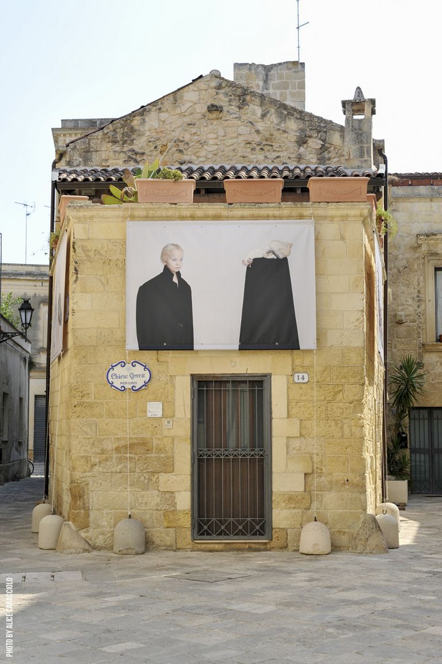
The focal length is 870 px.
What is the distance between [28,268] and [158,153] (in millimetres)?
20895

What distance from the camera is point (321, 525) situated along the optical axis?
10242 mm

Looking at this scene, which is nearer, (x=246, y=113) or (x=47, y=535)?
(x=47, y=535)

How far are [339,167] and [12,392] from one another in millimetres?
13265

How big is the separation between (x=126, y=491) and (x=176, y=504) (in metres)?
0.63

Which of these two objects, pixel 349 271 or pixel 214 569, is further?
pixel 349 271

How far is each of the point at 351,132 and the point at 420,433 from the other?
7513mm

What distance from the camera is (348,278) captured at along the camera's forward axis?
10859mm

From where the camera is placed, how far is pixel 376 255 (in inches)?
509

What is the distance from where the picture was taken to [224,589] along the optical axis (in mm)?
7945

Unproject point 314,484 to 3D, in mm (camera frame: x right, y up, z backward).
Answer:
(1135, -1847, -10523)

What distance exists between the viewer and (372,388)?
1189cm

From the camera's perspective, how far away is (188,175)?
15562 millimetres

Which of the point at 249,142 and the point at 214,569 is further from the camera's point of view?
the point at 249,142

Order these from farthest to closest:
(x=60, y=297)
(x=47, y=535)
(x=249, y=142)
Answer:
(x=249, y=142), (x=60, y=297), (x=47, y=535)

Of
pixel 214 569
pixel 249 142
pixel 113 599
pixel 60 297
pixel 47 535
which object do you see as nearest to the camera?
pixel 113 599

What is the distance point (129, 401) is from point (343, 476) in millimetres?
2770

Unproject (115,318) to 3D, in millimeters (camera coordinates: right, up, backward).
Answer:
(-1317, 169, -10812)

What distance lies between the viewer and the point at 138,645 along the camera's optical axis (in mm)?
5867

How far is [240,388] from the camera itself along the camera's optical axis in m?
10.8

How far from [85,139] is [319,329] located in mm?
9285

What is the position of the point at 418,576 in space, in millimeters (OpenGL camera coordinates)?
(1987, -2463, -8742)

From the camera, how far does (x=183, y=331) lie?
1072cm
